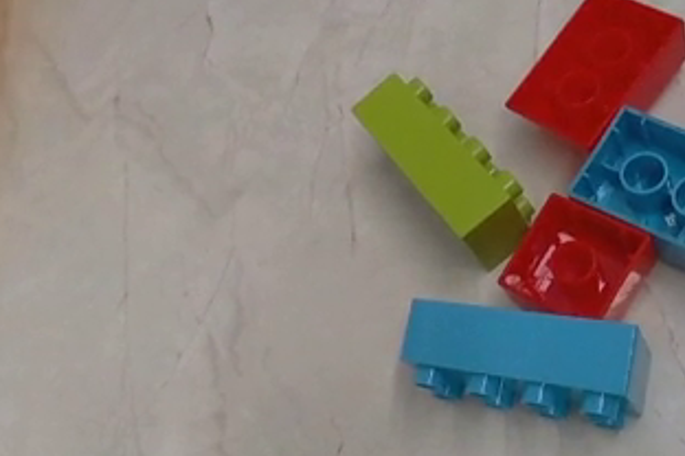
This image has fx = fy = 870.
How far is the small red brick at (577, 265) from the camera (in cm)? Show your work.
True size ≈ 3.1 cm
Edge pixels: (555, 311), (604, 213)
Apparent size = sqrt((604 - 555)^2 + (311 - 213)^2) = 110 px
Depth = focal length * true size / apparent size = 870 * 3.1 / 110 = 24.5 cm
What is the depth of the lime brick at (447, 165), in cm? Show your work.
True size ≈ 2.4 cm
Edge pixels: (419, 192), (477, 139)
Apparent size = sqrt((477 - 419)^2 + (192 - 139)^2) = 79 px
Depth = focal length * true size / apparent size = 870 * 2.4 / 79 = 26.4 cm
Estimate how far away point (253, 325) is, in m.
0.313
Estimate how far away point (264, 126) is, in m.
0.341
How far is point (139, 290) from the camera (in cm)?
34.3
